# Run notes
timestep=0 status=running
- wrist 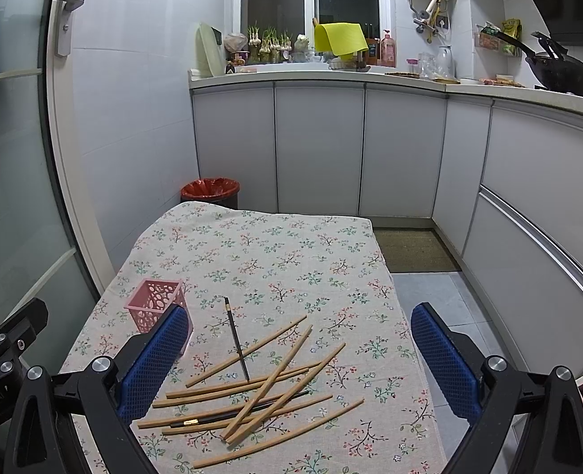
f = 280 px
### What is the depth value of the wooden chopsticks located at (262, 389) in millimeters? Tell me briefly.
About 332mm.

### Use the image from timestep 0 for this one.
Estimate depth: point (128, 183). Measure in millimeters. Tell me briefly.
Looks like 765mm.

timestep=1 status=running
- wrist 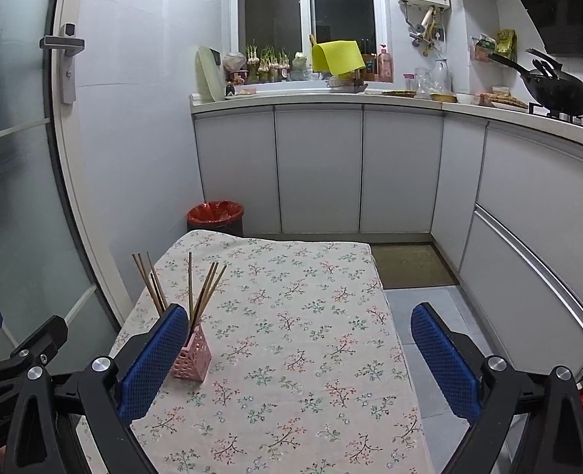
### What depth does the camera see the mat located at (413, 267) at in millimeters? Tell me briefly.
Maybe 1229mm.

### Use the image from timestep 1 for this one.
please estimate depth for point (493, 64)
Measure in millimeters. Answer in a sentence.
That's 998mm.

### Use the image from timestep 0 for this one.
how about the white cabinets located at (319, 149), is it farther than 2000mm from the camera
no

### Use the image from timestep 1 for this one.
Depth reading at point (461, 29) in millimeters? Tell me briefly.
Around 1014mm.

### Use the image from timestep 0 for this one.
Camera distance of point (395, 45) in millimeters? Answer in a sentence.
Its depth is about 1336mm.

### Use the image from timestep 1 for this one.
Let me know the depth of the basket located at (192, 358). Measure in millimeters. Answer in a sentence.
The basket located at (192, 358) sits about 408mm away.

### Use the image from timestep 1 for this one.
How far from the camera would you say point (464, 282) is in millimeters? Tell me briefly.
Close to 987mm.

